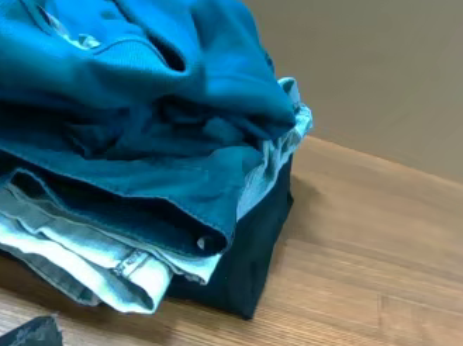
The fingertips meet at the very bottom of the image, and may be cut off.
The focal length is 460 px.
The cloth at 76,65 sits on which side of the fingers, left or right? left
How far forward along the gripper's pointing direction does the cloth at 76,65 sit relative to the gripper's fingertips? approximately 7.1 inches
